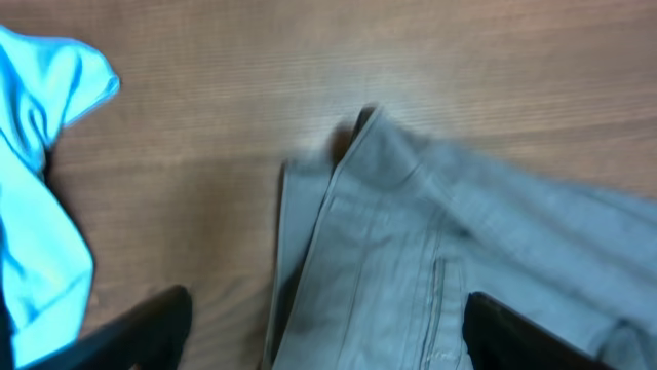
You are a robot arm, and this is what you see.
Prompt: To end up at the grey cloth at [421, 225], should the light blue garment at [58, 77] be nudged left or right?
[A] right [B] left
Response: A

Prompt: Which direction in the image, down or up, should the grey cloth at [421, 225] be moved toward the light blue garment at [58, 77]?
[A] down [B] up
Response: B

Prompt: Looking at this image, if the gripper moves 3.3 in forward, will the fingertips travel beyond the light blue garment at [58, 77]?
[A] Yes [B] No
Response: B

